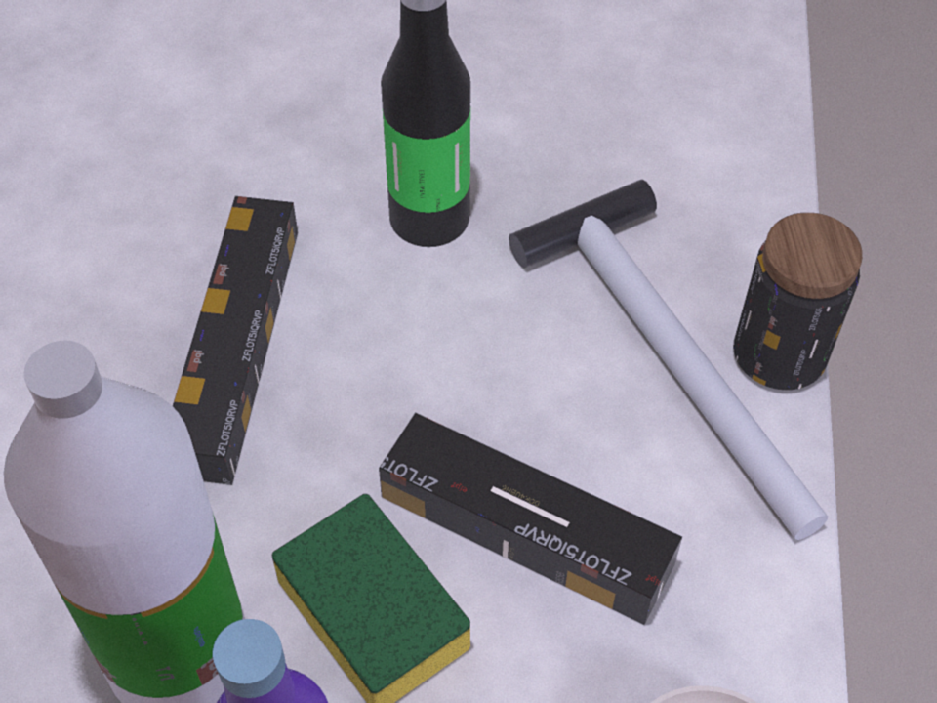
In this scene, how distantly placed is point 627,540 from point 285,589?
0.213 m

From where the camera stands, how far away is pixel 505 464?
2.935ft

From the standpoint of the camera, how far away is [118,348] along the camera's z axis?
0.992m

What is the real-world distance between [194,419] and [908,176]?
158.2 cm

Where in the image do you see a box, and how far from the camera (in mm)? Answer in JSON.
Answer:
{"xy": [235, 332], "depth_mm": 955}

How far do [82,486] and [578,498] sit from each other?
0.345 m

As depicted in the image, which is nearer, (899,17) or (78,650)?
(78,650)

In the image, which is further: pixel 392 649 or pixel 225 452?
pixel 225 452

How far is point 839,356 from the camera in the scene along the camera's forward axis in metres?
2.017

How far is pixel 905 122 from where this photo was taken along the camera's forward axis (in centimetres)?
227.2

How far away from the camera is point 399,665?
0.822 m

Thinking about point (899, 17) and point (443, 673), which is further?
point (899, 17)

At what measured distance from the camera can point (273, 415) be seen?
0.962 metres

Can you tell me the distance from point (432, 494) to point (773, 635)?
22.6 cm

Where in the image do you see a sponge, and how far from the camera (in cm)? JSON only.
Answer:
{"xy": [372, 600], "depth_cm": 84.4}

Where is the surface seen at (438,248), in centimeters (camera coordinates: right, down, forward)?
(-2.2, -7.5, 104.3)

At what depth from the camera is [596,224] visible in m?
1.024

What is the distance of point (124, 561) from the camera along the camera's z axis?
669 millimetres

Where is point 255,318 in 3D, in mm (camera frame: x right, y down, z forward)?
(-144, -22, 962)
